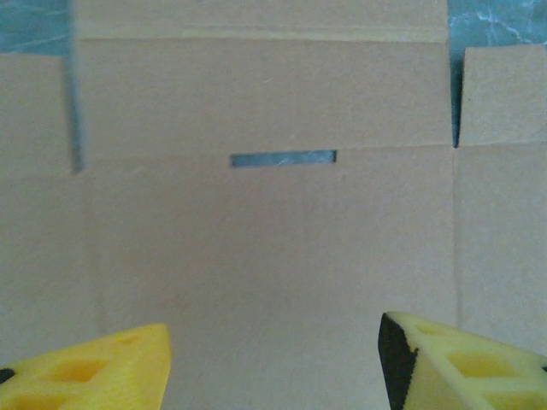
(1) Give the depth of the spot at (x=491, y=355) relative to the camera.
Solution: 0.068m.
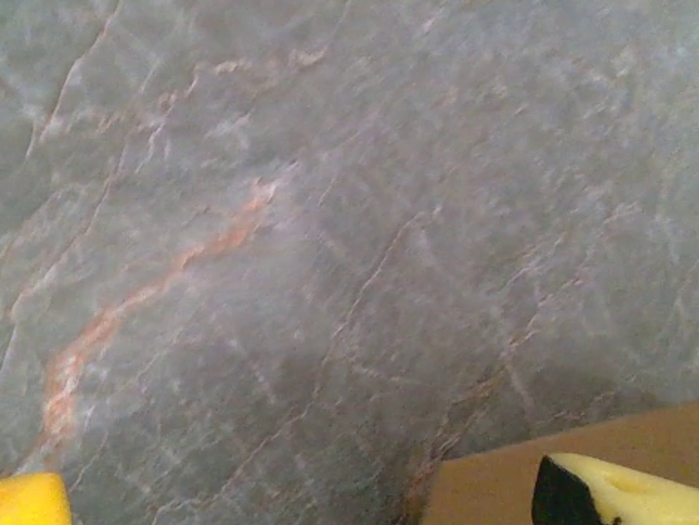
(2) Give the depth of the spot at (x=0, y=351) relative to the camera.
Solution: 0.121m.
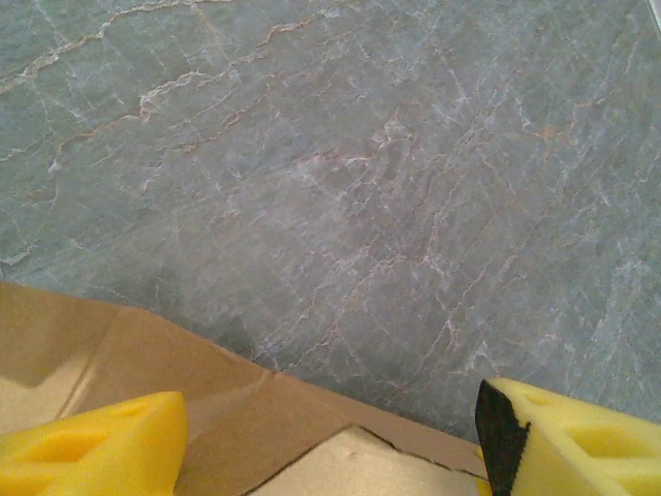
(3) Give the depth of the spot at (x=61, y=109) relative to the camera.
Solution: 0.186m.
